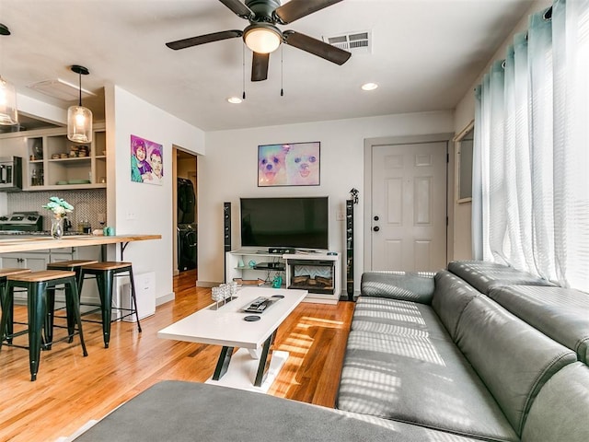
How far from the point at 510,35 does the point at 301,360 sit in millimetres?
2966

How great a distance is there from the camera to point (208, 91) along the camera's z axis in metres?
3.37

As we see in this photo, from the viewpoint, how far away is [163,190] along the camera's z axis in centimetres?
403

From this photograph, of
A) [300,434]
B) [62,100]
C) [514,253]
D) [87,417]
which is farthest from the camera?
[62,100]

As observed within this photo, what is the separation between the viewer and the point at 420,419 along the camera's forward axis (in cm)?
103

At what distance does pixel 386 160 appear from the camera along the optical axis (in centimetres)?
424

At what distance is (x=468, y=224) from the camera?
3326 millimetres

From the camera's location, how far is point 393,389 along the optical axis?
3.91 feet

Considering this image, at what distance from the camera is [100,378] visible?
6.81 ft

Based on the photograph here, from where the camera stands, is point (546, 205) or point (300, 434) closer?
point (300, 434)

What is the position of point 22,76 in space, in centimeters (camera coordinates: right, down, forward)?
(-270, -143, 300)

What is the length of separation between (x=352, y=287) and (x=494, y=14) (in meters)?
3.17

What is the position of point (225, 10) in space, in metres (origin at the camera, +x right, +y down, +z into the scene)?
(-0.46, -1.42, 2.04)

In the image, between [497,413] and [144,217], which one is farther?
[144,217]

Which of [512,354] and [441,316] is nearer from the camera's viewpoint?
[512,354]

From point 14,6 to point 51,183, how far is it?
2656 mm

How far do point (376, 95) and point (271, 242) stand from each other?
7.83 feet

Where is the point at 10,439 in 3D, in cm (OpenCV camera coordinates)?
(-140, 108, 149)

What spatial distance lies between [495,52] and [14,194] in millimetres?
6269

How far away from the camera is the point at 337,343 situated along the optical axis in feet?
8.74

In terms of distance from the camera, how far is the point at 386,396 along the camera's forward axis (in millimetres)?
1152

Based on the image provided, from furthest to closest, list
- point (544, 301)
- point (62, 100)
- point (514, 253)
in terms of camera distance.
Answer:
point (62, 100) → point (514, 253) → point (544, 301)

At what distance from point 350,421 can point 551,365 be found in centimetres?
64
